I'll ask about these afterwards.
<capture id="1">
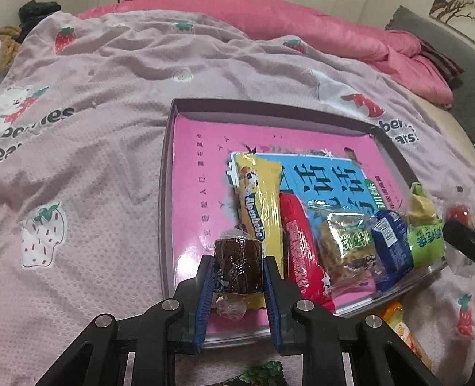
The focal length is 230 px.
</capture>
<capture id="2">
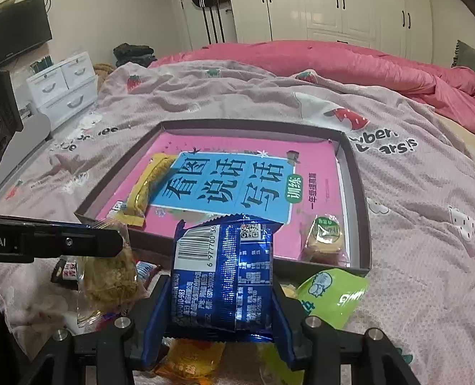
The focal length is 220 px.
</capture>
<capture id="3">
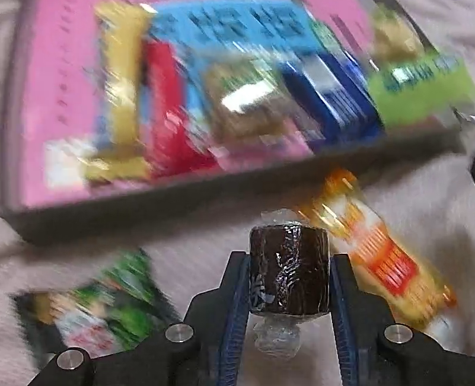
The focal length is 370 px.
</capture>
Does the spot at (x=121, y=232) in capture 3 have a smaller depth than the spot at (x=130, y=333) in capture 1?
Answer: nope
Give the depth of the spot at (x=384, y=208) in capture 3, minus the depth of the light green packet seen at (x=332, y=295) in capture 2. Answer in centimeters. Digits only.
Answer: 9.5
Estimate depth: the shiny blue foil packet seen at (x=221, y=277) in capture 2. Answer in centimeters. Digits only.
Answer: 9.7
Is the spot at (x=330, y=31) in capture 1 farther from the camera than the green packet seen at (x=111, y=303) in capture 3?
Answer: yep
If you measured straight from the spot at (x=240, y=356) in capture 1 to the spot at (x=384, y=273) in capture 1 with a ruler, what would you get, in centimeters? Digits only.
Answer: 13.8
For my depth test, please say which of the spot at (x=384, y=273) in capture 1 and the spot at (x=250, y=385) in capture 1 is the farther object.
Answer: spot at (x=384, y=273) in capture 1
